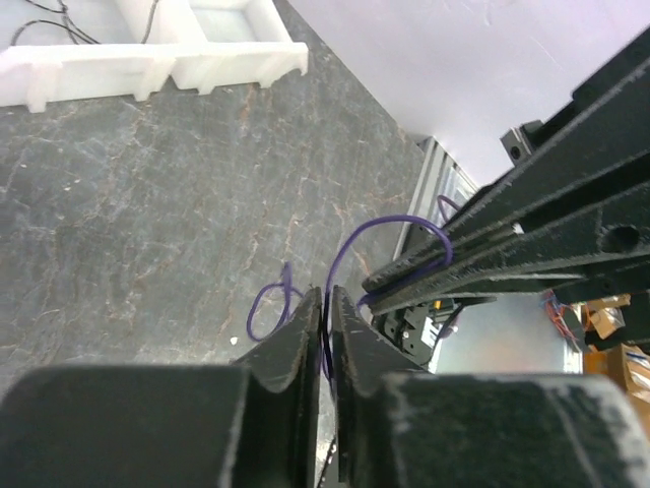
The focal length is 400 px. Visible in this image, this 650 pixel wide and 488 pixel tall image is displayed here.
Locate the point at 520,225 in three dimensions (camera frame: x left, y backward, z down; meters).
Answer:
(-0.060, -0.125, -0.006)

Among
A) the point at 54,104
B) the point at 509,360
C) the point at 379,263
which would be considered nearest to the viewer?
the point at 54,104

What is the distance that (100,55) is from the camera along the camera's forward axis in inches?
11.64

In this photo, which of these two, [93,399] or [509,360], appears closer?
[93,399]

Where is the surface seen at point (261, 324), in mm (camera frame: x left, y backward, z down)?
(71, -405, 81)

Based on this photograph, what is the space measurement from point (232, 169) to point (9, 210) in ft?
0.659

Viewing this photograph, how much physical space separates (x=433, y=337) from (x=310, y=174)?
11.34 inches

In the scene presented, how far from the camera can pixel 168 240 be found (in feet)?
1.205

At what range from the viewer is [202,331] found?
36.4 centimetres

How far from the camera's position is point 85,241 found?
0.323m

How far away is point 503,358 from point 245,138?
0.545 m

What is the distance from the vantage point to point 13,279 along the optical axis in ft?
0.941

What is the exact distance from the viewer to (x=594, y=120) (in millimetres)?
108

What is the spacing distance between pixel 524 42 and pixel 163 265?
57.1 centimetres

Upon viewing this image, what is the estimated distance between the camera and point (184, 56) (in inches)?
13.73

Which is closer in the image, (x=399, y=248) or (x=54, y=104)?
(x=54, y=104)

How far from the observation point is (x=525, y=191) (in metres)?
0.120
